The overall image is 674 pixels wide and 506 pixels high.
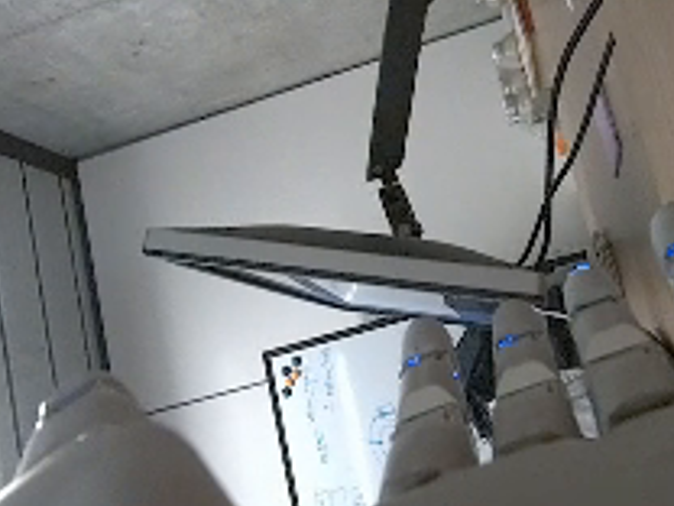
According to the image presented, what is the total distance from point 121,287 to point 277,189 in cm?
62.3

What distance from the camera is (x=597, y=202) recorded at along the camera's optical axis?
3.045ft

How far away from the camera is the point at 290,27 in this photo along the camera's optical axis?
2.106m

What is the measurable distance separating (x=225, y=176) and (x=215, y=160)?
65 millimetres

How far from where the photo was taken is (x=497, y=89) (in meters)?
2.304

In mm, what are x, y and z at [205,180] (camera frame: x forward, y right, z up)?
(2511, -442, 228)

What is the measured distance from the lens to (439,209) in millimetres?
2317

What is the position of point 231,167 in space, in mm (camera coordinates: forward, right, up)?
(2495, -352, 268)

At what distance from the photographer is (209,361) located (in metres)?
2.406

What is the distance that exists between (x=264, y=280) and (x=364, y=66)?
6.104 feet

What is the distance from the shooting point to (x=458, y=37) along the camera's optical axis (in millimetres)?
2345

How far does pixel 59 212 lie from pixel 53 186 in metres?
0.085

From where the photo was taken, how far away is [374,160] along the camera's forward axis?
912 millimetres

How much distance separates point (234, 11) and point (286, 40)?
0.250 metres

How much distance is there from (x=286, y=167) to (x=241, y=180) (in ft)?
0.537

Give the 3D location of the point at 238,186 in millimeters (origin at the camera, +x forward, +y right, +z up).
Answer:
(2482, -329, 206)

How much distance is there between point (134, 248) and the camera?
254.1 centimetres

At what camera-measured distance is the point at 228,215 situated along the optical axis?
8.136 feet
